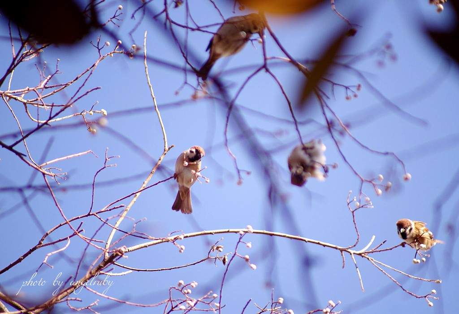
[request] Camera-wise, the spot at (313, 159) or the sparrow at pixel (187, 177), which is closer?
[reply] the spot at (313, 159)
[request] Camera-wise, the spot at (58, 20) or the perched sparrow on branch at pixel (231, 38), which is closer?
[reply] the spot at (58, 20)
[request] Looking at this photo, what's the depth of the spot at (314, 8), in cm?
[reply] 50.7 centimetres
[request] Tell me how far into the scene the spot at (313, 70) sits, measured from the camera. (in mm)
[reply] 532 millimetres
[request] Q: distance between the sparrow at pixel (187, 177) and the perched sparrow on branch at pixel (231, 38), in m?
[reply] 0.310 metres
